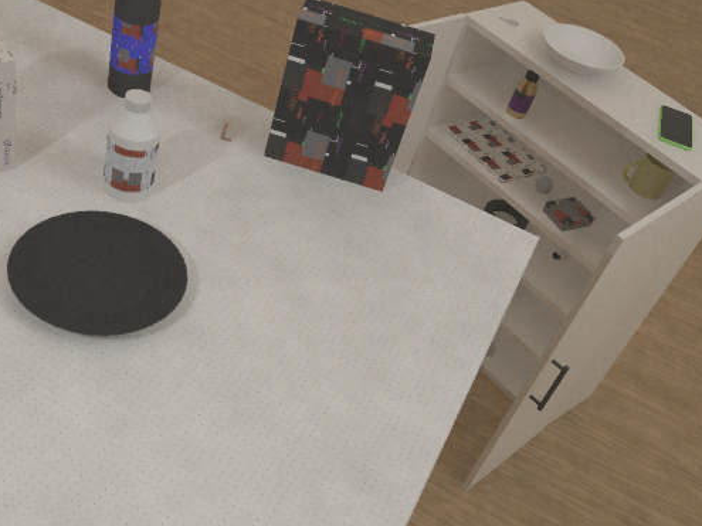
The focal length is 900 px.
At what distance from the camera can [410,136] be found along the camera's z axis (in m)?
2.222

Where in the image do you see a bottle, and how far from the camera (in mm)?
(135, 19), 1153 mm

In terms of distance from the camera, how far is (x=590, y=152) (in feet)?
6.705

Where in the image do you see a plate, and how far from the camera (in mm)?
(97, 272), 977 mm

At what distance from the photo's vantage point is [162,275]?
99.2 centimetres

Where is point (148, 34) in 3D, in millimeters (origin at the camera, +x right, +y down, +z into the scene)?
(-269, -303, 1177)

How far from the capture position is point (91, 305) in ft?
3.087

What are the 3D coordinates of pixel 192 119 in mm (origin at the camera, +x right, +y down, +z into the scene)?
(-221, -199, 1237)

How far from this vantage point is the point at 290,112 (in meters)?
1.168

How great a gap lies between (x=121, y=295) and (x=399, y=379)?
1.036 ft

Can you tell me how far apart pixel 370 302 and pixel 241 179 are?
0.251 metres

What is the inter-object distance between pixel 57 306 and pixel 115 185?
0.658 ft

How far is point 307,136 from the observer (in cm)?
118.8

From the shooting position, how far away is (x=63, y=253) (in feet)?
3.232

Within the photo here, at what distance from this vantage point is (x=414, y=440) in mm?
932
